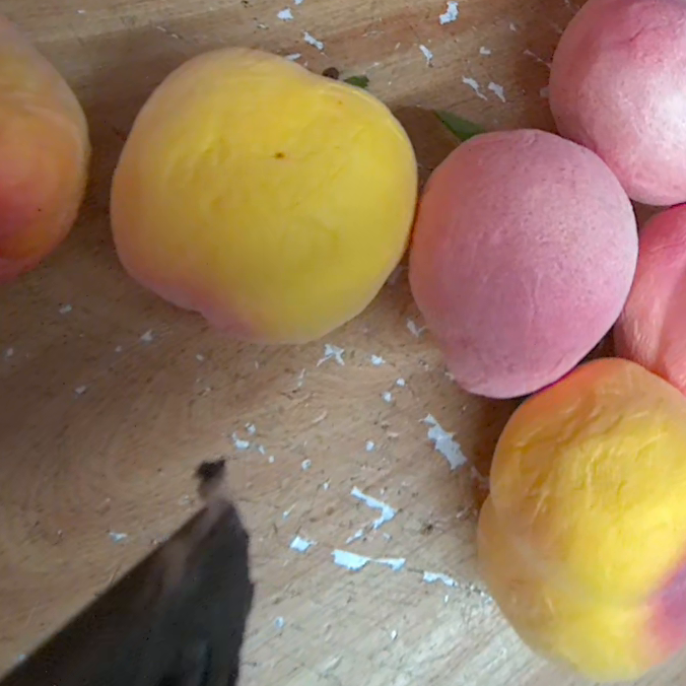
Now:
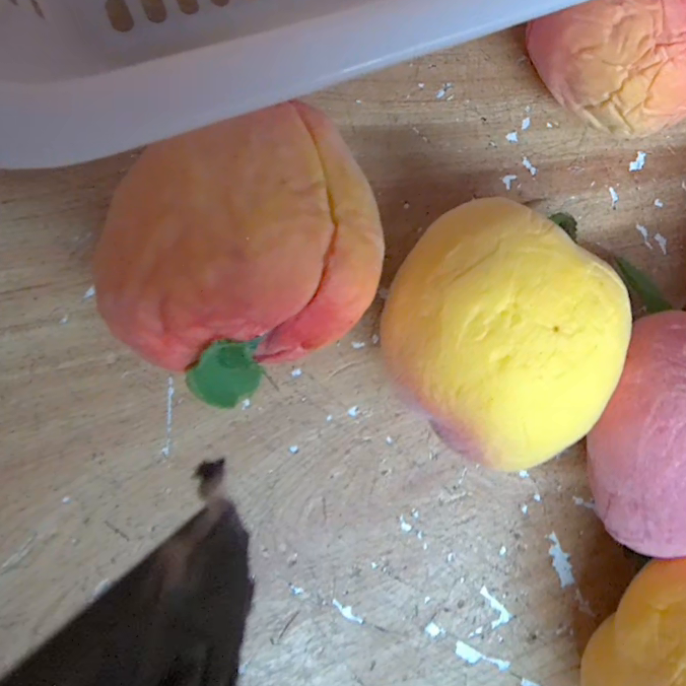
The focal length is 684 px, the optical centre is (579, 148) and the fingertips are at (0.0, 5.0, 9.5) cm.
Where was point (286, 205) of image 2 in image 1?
out of view
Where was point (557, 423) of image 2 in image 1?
[320, 265]
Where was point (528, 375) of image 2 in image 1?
[255, 213]
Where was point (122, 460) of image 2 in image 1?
out of view
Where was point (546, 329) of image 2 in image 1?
[266, 158]
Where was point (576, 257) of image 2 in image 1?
[304, 80]
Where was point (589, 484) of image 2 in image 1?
[437, 346]
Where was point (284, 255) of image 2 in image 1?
out of view
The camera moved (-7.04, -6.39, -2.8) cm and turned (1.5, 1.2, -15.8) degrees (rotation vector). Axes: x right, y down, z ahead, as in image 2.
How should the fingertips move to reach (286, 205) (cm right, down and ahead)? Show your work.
Match in image 1: out of view, so can't triangulate
Depth ≈ 17.2 cm
Right of the camera = (x − centre x) × depth ÷ focal length = (286 − 579) × 17.2 ÷ 684 = -7.4 cm
Down from the camera = (y − centre y) × depth ÷ focal length = (205 − 148) × 17.2 ÷ 684 = 1.4 cm
Offset = (right, down, depth) − fingertips = (-7.4, 1.4, 17.2) − (0.0, 5.0, 9.5) = (-7.4, -3.6, 7.7) cm
Between the fingers? no
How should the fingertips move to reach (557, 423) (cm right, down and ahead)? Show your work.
Match in image 1: (320, 265)
Lens distortion: small
With the camera's turn undone = (320, 265) rotated by (-1.5, -1.2, 15.8) degrees = (278, 206)
Parallax in x = 278 − 557 = -279 px
Pixels from centre = 278 − 579 = -301 px
Depth = (focal length × move right − pixels from centre × move ahead) ÷ parallax = (684 × (-7.04) − (-301) × (-2.8)) ÷ (-279) = (-4815.36 − 842.8) ÷ (-279) = -5658.16 ÷ (-279) = 20.3 cm
Right of the camera ≈ -0.7 cm
Down from the camera ≈ 7.7 cm
Offset = (right, down, depth) − fingertips = (-0.7, 7.7, 20.3) − (0.0, 5.0, 9.5) = (-0.7, 2.7, 10.8) cm
Between the fingers? no
